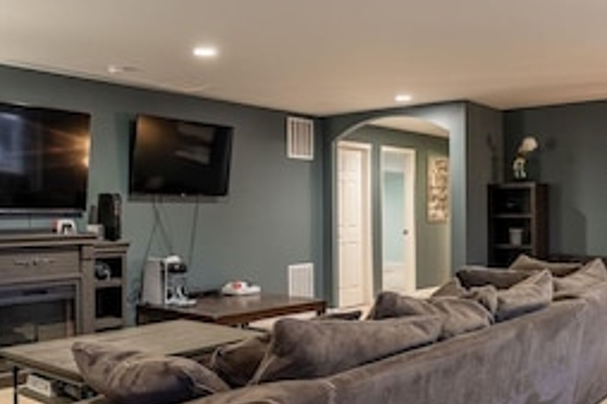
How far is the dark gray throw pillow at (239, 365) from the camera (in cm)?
219.1
